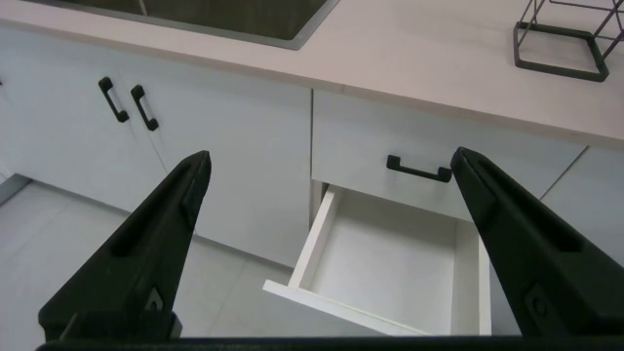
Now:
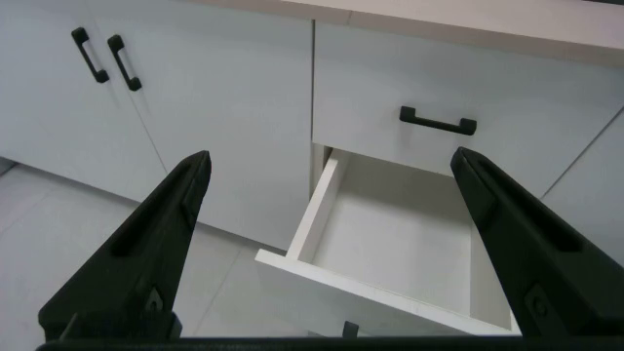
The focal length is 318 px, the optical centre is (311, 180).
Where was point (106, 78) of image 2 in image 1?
[126, 117]
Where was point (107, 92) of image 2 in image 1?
[127, 128]
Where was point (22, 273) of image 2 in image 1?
[43, 286]
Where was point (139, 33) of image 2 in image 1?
[159, 85]
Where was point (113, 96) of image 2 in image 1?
[132, 131]
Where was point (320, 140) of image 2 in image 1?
[318, 178]
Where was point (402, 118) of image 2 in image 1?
[388, 166]
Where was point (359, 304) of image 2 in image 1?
[351, 328]
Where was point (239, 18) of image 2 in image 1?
[248, 80]
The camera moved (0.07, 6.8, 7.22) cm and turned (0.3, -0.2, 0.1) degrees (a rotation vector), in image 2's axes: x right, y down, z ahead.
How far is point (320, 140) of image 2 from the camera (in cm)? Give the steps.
In image 1: (318, 178)
Lens distortion: small
Corrected for the turn = (318, 178) rotated by (-0.3, 0.2, -0.1) degrees = (319, 180)
Disparity in y = 180 − 140 = 40 px
Pixels from centre = 180 − 180 = 0 px
Depth = (focal length × move down − pixels from centre × move ahead) / disparity = (318 × 6.8 − 0 × 7.22) / 40 = (2162.4 − 0) / 40 = 2162.4 / 40 = 54.1 cm
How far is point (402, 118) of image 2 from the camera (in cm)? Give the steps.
In image 1: (388, 166)
Lens distortion: small
Corrected for the turn = (388, 166) rotated by (-0.3, 0.2, -0.1) degrees = (389, 168)
Disparity in y = 168 − 118 = 50 px
Pixels from centre = 168 − 180 = -12 px
Depth = (focal length × move down − pixels from centre × move ahead) / disparity = (318 × 6.8 − (-12) × 7.22) / 50 = (2162.4 − (-86.64)) / 50 = 2249.04 / 50 = 45.0 cm
